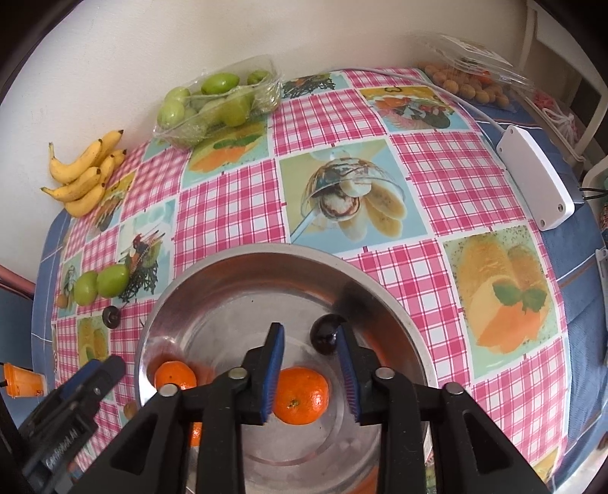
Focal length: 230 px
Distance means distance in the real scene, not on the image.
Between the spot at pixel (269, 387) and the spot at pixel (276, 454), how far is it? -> approx. 4.8 inches
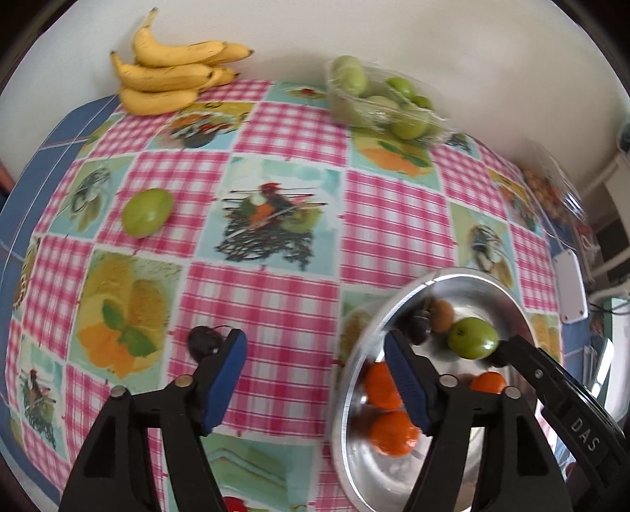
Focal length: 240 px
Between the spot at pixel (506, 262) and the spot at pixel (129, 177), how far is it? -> approx. 18.2 inches
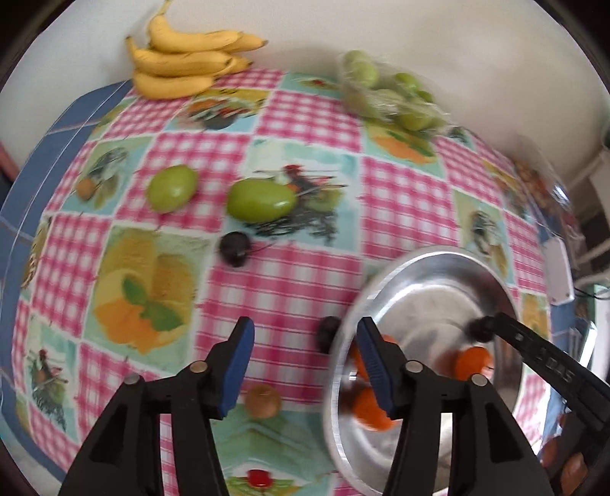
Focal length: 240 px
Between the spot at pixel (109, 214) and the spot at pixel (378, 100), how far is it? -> approx. 13.1 inches
